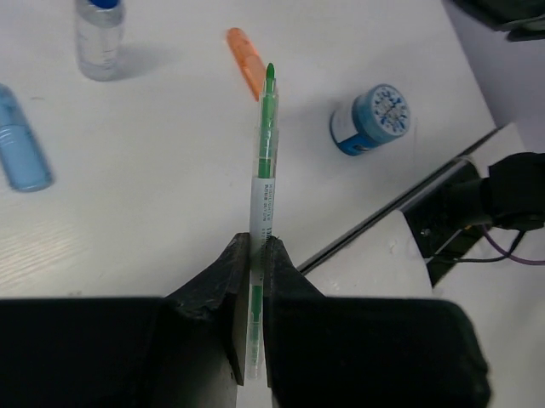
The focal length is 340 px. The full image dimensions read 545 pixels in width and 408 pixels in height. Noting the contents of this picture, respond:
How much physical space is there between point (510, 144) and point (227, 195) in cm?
57.4

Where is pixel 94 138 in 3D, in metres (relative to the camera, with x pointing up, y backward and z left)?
(0.058, -0.281, 0.151)

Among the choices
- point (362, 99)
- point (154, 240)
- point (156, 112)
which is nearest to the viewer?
point (154, 240)

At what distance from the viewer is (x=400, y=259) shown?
1.393ft

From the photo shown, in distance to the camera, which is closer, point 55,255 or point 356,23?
point 55,255

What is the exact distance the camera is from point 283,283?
3.57 inches

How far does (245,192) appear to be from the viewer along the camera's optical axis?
0.342m

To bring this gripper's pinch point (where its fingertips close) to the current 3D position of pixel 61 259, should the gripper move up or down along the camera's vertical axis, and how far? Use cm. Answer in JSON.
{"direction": "down", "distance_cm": 2.4}

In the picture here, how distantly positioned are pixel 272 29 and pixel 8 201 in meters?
0.325

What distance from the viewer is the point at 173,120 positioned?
31.8 centimetres

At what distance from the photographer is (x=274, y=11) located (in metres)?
0.405

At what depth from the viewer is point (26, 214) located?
249 millimetres

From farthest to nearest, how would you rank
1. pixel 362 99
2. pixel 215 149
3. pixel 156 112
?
pixel 362 99, pixel 215 149, pixel 156 112

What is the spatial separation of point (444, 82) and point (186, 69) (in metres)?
0.450

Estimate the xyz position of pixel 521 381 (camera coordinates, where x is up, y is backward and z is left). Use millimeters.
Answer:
(-272, -516, -388)

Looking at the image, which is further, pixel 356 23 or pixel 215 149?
pixel 356 23

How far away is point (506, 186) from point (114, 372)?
0.465 metres

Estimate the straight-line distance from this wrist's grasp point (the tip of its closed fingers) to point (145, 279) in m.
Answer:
0.172

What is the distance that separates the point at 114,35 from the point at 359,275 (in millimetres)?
332

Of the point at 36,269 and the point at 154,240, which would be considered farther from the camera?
the point at 154,240

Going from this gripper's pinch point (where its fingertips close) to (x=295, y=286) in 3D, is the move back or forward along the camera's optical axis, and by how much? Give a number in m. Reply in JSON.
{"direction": "back", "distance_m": 0.061}

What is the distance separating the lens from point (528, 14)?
0.144 metres

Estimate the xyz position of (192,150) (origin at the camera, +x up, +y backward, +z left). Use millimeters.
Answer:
(55, -322, 77)

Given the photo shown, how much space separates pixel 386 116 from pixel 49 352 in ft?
1.245

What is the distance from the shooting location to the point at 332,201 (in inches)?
15.57

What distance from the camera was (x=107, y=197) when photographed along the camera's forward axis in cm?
27.8

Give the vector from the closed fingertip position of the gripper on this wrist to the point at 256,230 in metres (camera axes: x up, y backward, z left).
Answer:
(0.007, 0.013, 0.000)
